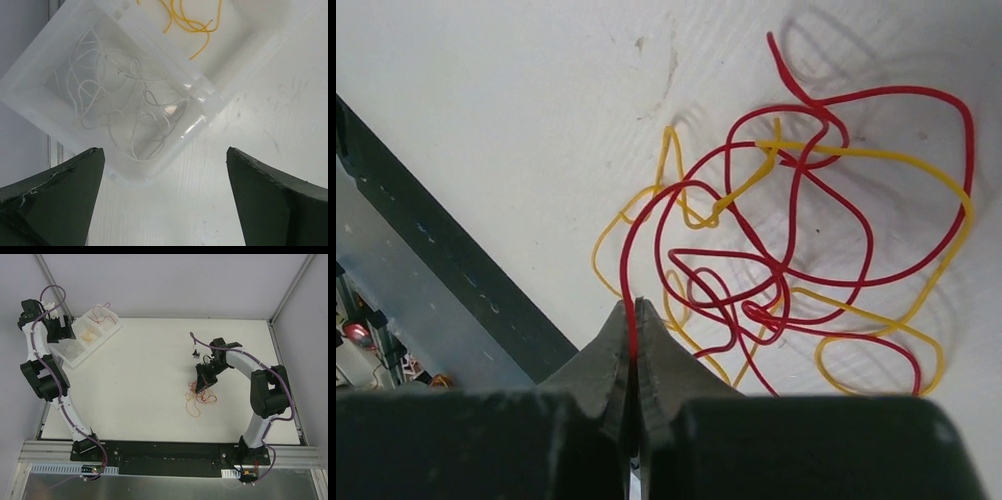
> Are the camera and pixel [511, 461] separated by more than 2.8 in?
No
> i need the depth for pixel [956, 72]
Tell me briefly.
Around 4.8 in.
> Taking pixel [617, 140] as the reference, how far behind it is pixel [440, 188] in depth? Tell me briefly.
Roughly 5.3 in.
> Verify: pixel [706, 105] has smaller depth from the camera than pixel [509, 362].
Yes
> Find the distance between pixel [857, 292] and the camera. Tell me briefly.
Approximately 6.8 in.
